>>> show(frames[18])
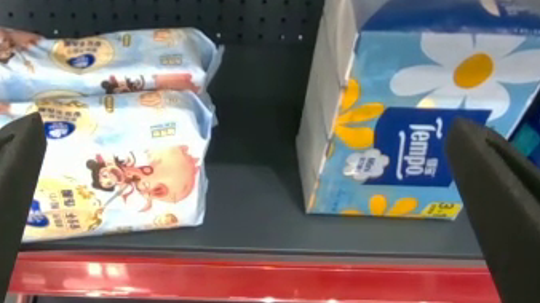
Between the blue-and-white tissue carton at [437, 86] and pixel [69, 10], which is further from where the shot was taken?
pixel [69, 10]
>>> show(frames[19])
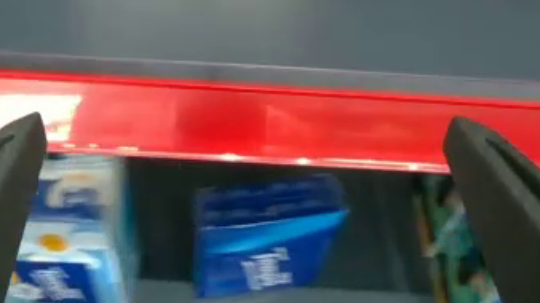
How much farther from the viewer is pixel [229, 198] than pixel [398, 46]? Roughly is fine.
25 cm
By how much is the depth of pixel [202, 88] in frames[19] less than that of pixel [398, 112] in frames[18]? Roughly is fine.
15 cm
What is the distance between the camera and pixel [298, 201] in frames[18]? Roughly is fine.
50 cm
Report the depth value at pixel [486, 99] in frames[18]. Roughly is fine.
39 cm
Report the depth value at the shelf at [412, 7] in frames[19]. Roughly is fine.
31 cm
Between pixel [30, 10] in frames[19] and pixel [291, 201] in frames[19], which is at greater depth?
pixel [291, 201] in frames[19]
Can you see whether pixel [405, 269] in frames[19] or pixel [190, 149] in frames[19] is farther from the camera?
pixel [405, 269] in frames[19]
